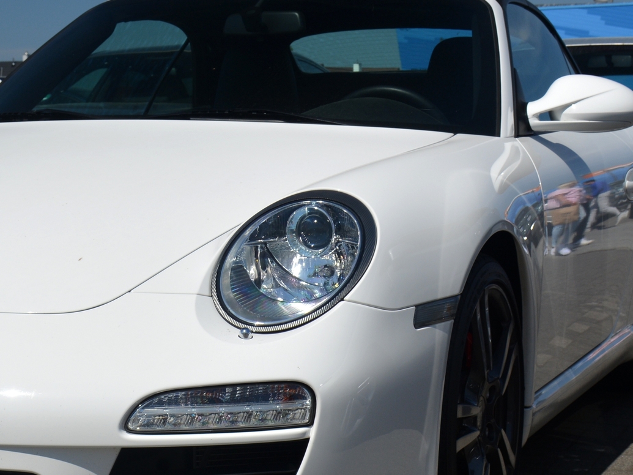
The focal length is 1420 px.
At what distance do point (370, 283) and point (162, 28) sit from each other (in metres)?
1.76

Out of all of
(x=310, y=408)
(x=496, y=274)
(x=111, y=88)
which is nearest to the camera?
(x=310, y=408)

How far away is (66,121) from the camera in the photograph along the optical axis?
3710 mm

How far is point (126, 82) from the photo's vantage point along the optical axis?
12.9ft

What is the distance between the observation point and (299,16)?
13.4ft

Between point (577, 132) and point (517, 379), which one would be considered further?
point (577, 132)

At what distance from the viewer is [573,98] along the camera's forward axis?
3709 mm

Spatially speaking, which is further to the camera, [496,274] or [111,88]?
[111,88]

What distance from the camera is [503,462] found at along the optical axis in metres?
3.31

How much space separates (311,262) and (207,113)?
3.63ft

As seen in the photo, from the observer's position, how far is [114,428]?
242 centimetres

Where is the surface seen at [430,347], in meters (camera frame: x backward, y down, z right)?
(-2.75, 0.21, 0.22)

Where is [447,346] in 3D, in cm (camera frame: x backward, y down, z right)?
(-282, 21, 26)

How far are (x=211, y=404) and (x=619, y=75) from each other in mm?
6753

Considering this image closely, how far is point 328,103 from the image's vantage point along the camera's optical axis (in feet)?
12.3

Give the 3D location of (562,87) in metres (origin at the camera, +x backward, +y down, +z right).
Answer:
(-3.73, -0.39, 0.63)

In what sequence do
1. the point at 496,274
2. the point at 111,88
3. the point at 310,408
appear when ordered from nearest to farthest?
the point at 310,408, the point at 496,274, the point at 111,88

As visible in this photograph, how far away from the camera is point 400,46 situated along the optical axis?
3.95 m

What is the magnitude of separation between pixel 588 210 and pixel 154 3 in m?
1.42

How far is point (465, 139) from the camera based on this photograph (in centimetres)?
345

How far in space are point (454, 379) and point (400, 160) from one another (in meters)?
0.49

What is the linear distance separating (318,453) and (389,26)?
69.7 inches
